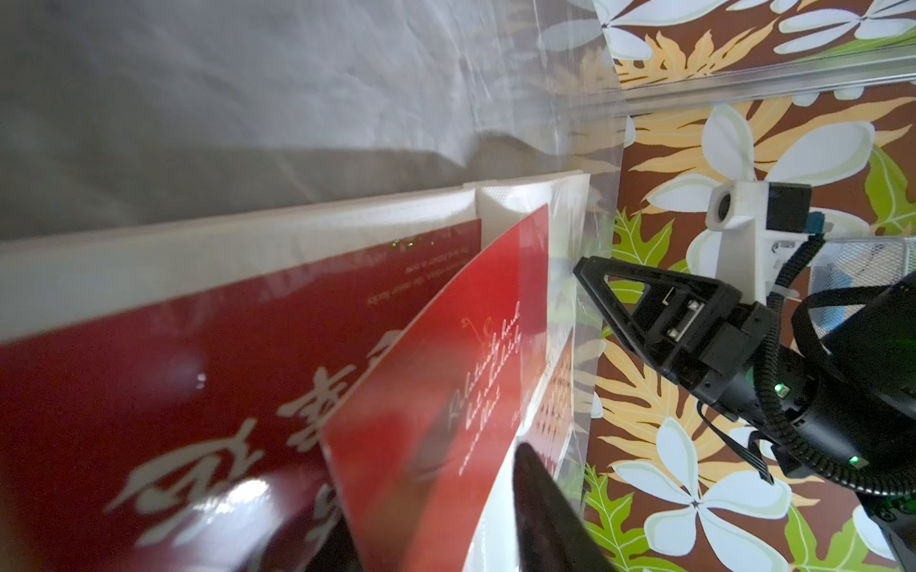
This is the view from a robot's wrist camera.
Question for the scene: gripper goes 3 centimeters ahead in its facing direction — is the inserted red card at (465, 390) still beyond it?
[1] No
[2] Yes
Answer:
1
Does pointing the jaws straight at the inserted red card at (465, 390) require an upward or a downward shift in the gripper camera image?
[1] down
[2] up
Answer:
2
